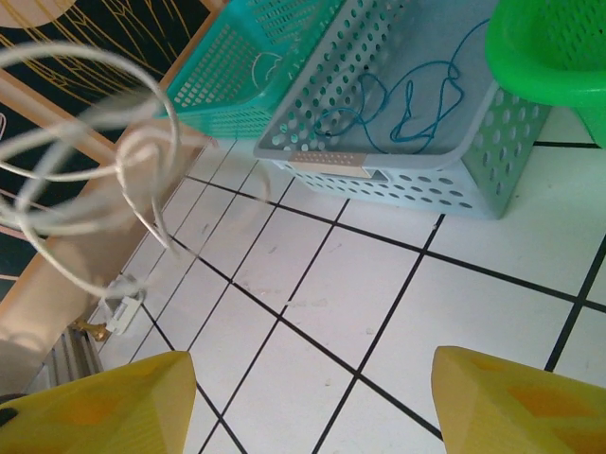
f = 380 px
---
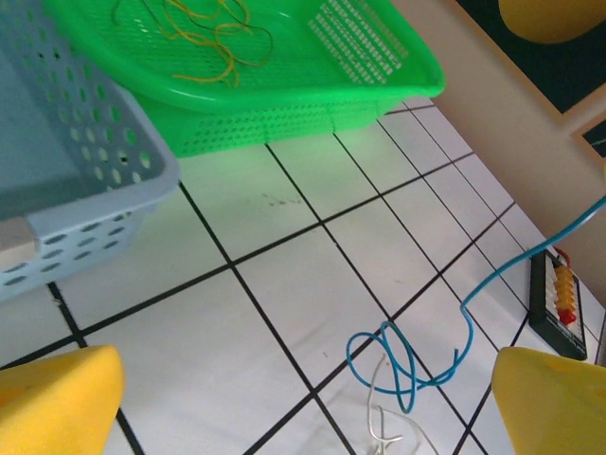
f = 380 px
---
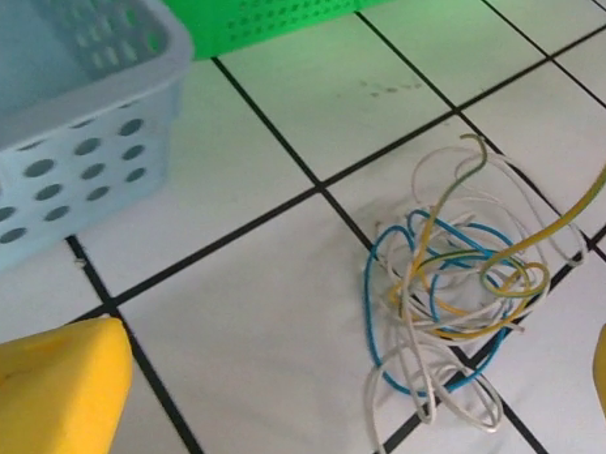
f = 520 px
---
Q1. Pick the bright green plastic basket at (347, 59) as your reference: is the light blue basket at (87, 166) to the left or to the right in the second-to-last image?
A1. left

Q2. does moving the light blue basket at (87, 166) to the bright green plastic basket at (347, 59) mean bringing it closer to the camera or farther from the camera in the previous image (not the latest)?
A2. farther

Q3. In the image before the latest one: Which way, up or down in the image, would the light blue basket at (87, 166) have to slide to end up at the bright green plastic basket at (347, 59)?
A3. up

